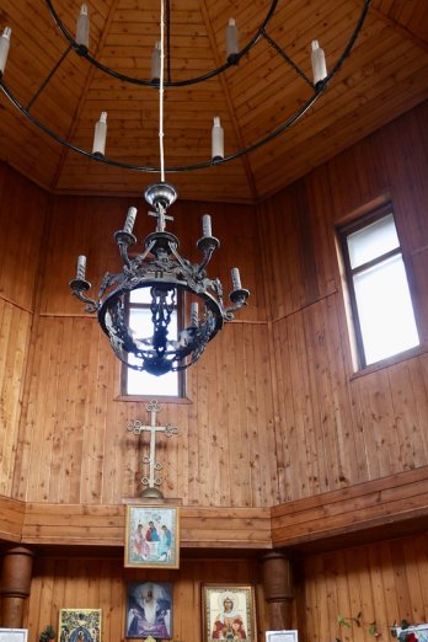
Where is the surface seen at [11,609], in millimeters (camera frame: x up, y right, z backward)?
(-2724, -1920, -5958)

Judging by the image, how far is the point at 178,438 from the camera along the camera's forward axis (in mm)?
7043

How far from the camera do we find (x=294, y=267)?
804cm

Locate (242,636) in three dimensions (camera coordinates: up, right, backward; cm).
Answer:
(-310, 30, -629)

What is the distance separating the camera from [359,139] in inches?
322

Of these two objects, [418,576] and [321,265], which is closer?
[418,576]

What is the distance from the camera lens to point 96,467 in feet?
22.1

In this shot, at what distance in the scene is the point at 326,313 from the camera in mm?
7439

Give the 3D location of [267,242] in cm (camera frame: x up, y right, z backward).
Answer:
(89, 62, -850)

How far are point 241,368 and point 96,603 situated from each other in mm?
2976

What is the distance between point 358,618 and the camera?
20.2 feet

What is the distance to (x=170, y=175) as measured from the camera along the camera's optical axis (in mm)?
8778

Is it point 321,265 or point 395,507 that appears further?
point 321,265

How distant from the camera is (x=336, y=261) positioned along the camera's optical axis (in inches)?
303

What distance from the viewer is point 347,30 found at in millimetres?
7667

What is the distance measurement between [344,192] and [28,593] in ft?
18.0

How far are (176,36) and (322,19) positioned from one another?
154cm

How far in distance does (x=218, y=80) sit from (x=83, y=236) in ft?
7.57

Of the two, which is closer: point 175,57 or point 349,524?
point 349,524

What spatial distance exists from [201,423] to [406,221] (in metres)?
2.93

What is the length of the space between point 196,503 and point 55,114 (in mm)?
4761
